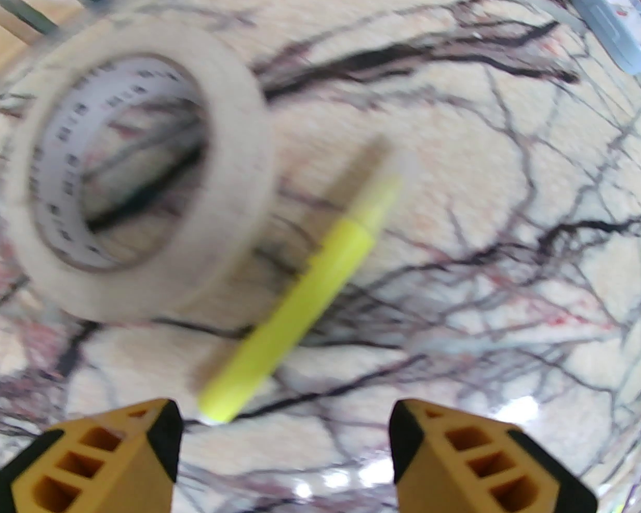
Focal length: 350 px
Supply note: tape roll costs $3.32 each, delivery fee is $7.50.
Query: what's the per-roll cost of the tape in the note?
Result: The tape costs $3.32 per roll.
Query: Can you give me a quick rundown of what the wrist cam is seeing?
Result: The camera looks down at a cream stone-like surface with dark, branching veins. A roll of whitish tape lies next to a yellow marker, with two orange and black gripper fingers at the bottom edge. Bits of other objects are cut off at the top corners, and the image is a little blurry.
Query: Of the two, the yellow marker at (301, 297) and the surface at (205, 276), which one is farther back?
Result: The yellow marker at (301, 297)
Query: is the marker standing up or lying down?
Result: It's lying down on its side.
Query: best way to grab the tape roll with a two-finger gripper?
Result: Put one finger in the center hole and one outside, then pinch the ring wall gently.
